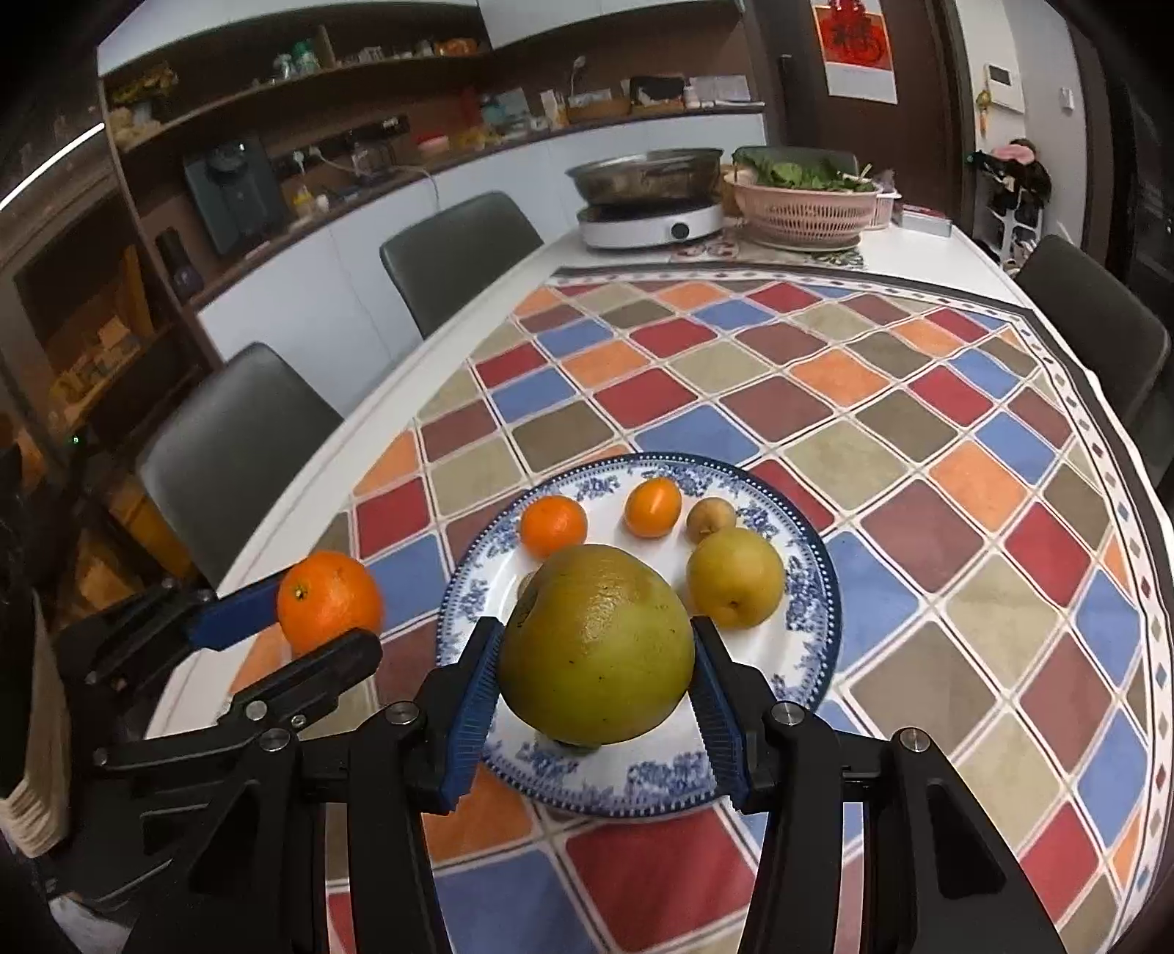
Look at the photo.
[INFO] the big green-yellow pear seen at <596, 642> real width: 45 mm
[INFO] the big green-yellow pear seen at <596, 642> distance from the plate seen at <811, 580>: 164 mm
[INFO] the yellow pear seen at <734, 576> or the big green-yellow pear seen at <596, 642> farther away: The yellow pear
